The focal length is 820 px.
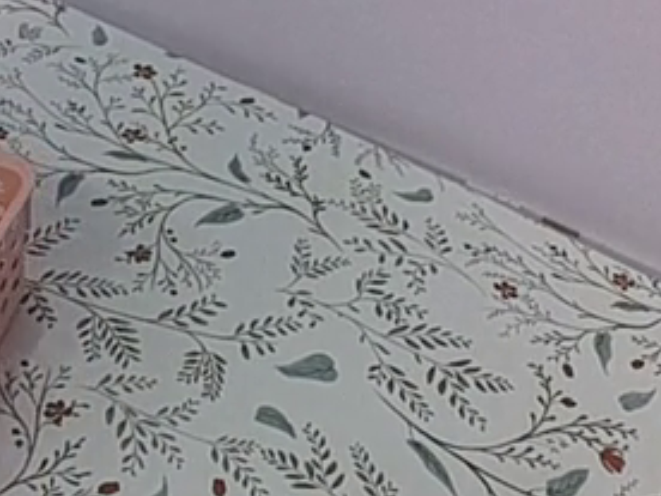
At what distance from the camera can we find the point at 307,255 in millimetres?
483

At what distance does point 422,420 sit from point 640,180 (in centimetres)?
24.1

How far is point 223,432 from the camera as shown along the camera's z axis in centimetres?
38.7

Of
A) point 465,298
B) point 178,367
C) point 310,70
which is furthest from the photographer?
point 310,70

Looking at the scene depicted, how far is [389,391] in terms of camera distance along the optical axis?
426 millimetres

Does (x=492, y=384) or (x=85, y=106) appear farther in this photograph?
(x=85, y=106)

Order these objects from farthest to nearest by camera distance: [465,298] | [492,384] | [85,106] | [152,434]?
[85,106], [465,298], [492,384], [152,434]

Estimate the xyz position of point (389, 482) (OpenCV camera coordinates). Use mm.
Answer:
(29, 114, 387)

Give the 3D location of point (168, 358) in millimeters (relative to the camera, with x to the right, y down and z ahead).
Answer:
(-82, 57, 409)

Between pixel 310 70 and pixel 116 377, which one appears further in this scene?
pixel 310 70

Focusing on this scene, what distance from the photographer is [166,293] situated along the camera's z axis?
439mm

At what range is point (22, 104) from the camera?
520 mm

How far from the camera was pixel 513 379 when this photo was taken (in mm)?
450

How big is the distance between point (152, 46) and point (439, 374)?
13.30 inches

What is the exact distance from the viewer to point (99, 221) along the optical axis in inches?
18.27

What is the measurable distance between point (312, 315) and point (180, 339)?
0.076 meters

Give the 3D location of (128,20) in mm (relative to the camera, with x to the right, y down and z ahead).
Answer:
(-162, -181, 622)

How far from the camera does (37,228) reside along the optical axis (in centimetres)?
44.7

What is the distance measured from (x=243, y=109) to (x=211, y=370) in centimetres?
22.5

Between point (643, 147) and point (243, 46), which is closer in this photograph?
point (643, 147)

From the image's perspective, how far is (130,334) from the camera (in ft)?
1.357

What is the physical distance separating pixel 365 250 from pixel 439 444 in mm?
138

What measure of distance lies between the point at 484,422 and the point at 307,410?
0.313 ft
